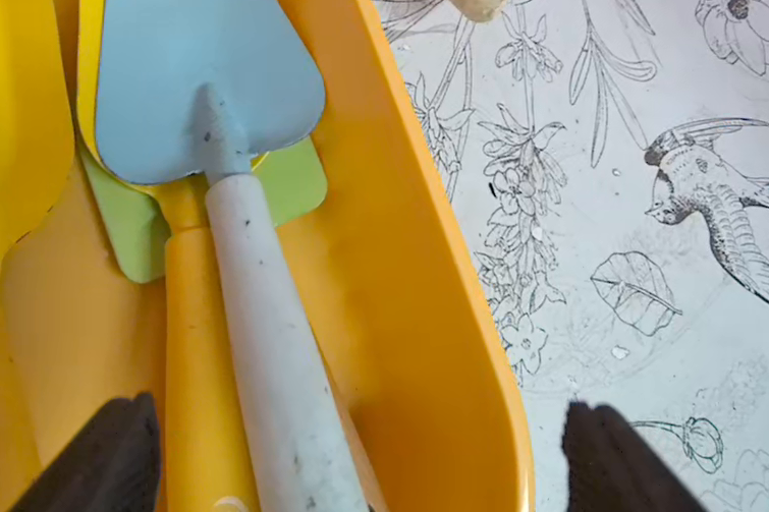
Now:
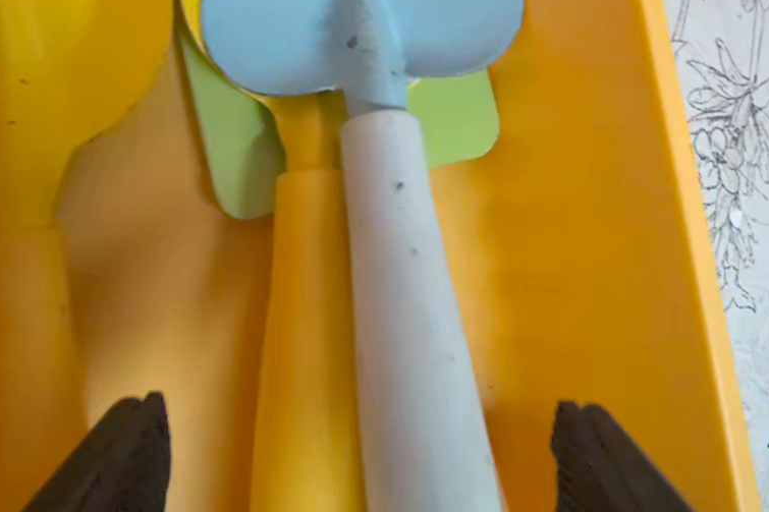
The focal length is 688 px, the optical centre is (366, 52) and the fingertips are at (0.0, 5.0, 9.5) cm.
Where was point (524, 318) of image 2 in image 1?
[368, 322]
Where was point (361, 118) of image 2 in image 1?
[217, 185]
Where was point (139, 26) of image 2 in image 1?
[49, 153]
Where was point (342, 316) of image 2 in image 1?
[220, 323]
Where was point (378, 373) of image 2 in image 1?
[242, 348]
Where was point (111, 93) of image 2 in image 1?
[33, 202]
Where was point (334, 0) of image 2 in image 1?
[193, 113]
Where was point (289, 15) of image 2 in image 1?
[161, 128]
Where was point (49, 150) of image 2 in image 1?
out of view
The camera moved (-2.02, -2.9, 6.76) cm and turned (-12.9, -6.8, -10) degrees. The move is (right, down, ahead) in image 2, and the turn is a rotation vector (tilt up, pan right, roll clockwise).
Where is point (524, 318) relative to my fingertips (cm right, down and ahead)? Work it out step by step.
Match in image 1: (368, 322)
Lens distortion: small
Corrected for the turn = (368, 322) rotated by (12.9, 6.8, 10) degrees = (416, 160)
Shift in y = 160 − 318 = -158 px
Pixels from centre = 160 − 52 = 108 px
Depth = (focal length × move down − pixels from centre × move ahead) / shift = (688 × (-2.9) − 108 × 6.76) / (-158) = (-1995.2 − 730.08) / (-158) = -2725.28 / (-158) = 17.2 cm
Right of the camera ≈ 4.0 cm
Down from the camera ≈ 6.3 cm
Offset = (right, down, depth) − fingertips = (4.0, 6.3, 17.2) − (0.0, 5.0, 9.5) = (4.0, 1.3, 7.7) cm
Between the fingers? no
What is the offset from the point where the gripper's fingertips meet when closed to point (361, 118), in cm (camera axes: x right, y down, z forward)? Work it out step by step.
Match in image 1: (217, 185)
Lens distortion: small, but non-square pixels can throw off triangulation
Depth ≈ 14.3 cm
Right of the camera = (x − centre x) × depth / focal length = (361 − 366) × 14.3 / 688 = -0.1 cm
Down from the camera = (y − centre y) × depth / focal length = (118 − 52) × 14.3 / 688 = 1.4 cm
Offset = (right, down, depth) − fingertips = (-0.1, 1.4, 14.3) − (0.0, 5.0, 9.5) = (-0.1, -3.6, 4.8) cm
Between the fingers? no
